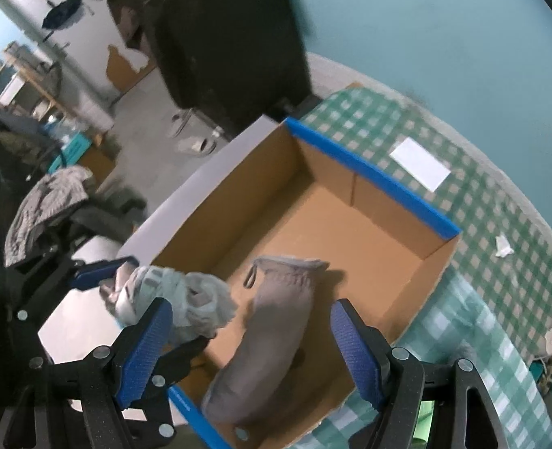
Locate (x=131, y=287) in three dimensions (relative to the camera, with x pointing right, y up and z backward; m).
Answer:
(-0.089, -0.039, -0.133)

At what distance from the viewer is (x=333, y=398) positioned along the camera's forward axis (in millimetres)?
178

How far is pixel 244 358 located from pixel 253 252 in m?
0.16

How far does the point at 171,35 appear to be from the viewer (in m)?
0.58

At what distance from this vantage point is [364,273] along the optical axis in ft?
0.98

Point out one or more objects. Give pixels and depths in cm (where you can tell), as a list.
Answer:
- white slip [419,163]: 70.1 cm
- grey sock [271,332]: 22.0 cm
- checked cloth [486,202]

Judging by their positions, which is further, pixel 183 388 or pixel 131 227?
pixel 131 227

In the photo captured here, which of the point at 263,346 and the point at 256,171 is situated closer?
the point at 263,346

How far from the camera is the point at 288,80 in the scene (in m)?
1.01

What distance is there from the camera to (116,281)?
5.77 inches

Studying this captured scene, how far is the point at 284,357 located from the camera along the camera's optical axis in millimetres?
225

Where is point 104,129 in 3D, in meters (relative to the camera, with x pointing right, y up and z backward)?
(-1.564, 0.915, -1.804)

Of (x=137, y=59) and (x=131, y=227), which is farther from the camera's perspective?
(x=137, y=59)

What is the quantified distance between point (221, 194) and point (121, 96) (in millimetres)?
2780

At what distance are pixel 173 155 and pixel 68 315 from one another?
1135 mm

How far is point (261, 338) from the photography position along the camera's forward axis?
216 millimetres

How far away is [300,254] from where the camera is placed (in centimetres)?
32.6

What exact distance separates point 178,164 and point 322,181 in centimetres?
130.6
